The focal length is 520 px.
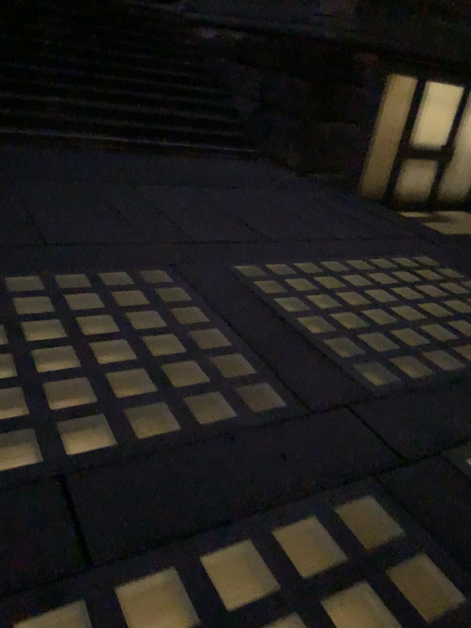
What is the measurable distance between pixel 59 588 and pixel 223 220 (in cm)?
380

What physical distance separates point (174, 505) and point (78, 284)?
70.9 inches

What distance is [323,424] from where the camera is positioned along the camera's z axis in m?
2.32

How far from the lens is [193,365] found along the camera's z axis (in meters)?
2.59

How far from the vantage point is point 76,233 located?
3.94 meters

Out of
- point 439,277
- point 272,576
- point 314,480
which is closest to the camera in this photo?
point 272,576

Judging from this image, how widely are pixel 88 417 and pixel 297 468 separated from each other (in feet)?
2.85

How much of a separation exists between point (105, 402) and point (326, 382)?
111 cm

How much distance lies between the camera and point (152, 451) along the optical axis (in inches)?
78.4

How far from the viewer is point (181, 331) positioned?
9.45 ft

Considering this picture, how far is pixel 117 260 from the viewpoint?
3621 mm

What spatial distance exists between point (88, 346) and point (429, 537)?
1.72 metres

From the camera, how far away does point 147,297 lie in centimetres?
318

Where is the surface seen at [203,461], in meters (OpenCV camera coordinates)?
(-0.12, 0.59, 1.99)

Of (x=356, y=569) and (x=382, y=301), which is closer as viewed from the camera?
(x=356, y=569)

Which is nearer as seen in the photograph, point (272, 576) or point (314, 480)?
point (272, 576)

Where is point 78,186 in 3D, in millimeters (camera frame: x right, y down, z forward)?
(-1486, -1149, 4934)

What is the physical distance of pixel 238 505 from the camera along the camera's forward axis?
183 cm

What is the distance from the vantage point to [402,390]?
271 centimetres

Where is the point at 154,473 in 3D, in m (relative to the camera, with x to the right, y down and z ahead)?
(-0.29, 0.61, 1.89)

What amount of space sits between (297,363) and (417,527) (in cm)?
108

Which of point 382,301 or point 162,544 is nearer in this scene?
point 162,544

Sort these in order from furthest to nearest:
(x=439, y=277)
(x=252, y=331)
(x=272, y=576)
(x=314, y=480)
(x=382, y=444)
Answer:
1. (x=439, y=277)
2. (x=252, y=331)
3. (x=382, y=444)
4. (x=314, y=480)
5. (x=272, y=576)
